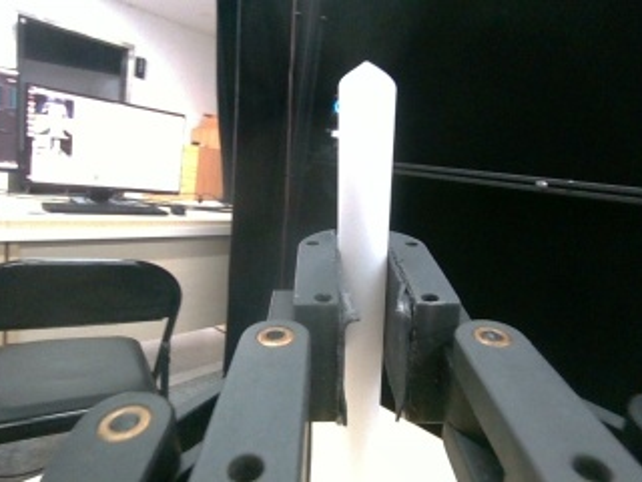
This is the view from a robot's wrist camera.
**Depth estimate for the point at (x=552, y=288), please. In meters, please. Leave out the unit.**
1.17

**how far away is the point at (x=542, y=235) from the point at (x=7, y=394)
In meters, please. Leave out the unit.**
1.37

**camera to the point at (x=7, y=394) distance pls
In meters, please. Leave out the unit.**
0.97

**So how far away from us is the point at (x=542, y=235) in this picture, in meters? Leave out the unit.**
1.18

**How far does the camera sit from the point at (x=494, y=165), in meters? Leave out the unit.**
1.26

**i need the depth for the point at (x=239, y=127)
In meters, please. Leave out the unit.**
1.49

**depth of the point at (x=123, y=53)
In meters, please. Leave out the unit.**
4.41

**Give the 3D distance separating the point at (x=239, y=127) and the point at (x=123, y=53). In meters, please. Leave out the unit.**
3.73

